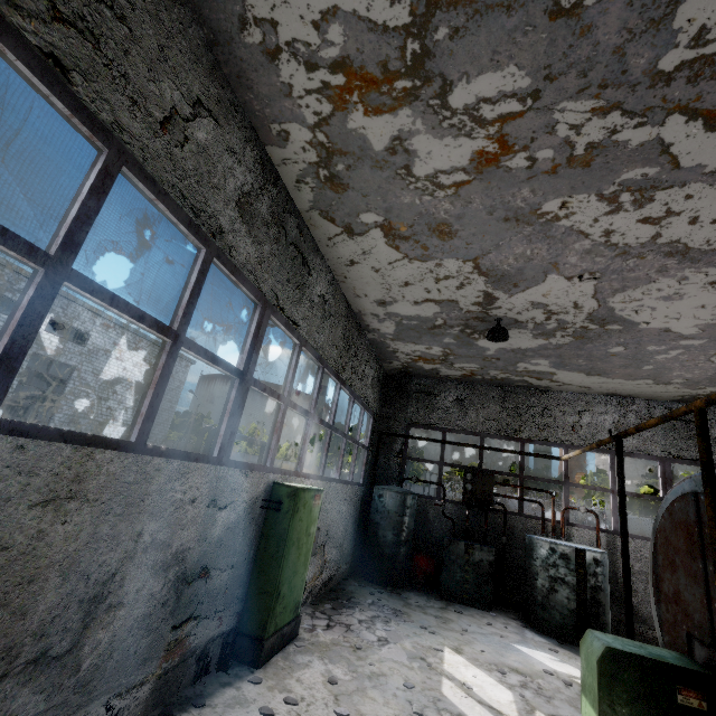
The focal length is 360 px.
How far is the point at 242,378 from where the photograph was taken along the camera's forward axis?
5.06 metres

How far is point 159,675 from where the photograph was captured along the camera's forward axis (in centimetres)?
396

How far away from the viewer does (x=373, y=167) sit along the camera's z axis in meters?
5.06

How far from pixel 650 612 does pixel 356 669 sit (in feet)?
30.8

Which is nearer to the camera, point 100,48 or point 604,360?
point 100,48

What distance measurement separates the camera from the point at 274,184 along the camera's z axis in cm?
538

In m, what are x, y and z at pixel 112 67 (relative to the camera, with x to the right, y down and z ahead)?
(-2.02, -2.39, 2.95)

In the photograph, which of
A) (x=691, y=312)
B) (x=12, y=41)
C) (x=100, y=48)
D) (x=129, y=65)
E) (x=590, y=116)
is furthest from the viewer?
(x=691, y=312)

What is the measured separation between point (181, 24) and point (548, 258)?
234 inches

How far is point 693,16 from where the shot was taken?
3.04 meters

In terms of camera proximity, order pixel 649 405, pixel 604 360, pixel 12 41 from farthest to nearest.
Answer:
1. pixel 649 405
2. pixel 604 360
3. pixel 12 41

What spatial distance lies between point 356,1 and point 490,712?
28.8ft

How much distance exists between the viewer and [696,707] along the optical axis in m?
4.23

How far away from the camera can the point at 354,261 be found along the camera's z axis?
731cm

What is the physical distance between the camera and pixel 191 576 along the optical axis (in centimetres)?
434

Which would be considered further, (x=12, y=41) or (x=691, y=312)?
(x=691, y=312)

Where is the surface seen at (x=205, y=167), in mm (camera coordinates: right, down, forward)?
(-1713, -2140, 4016)

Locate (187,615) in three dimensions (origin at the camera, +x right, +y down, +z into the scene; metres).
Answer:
(-2.06, 3.11, 4.31)

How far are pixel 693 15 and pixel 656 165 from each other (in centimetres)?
159

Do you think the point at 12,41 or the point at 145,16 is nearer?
the point at 12,41

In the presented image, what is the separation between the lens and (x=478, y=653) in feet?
23.1

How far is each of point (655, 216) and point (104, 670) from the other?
829 centimetres

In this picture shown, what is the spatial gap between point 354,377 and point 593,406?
27.4 feet
